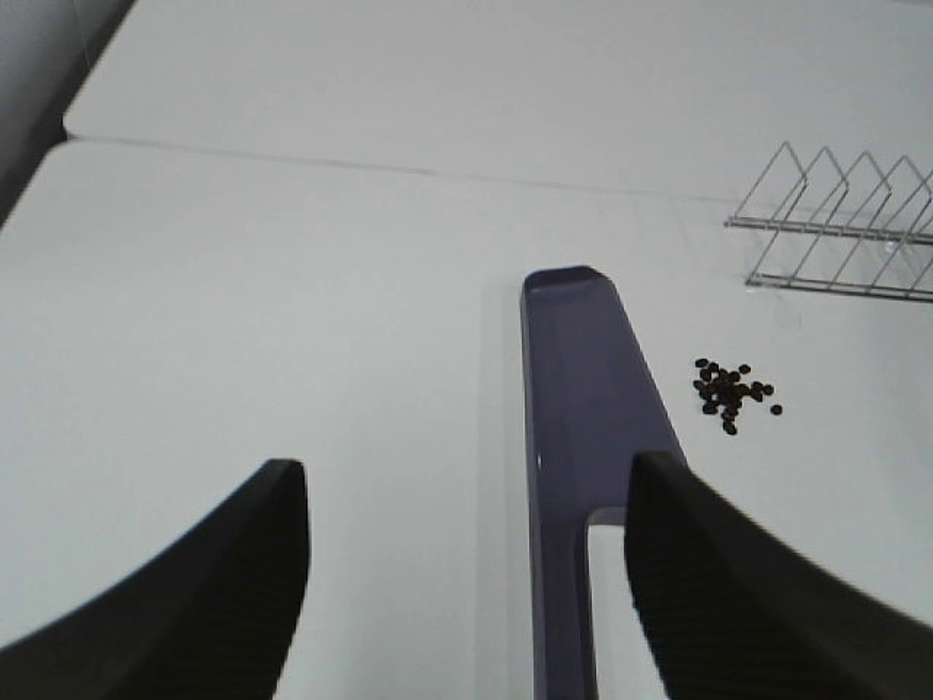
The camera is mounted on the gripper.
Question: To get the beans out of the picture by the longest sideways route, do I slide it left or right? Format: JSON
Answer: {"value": "left"}

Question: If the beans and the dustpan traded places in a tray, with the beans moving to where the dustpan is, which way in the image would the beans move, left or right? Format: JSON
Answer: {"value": "left"}

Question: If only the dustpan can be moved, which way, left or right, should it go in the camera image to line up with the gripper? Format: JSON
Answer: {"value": "left"}

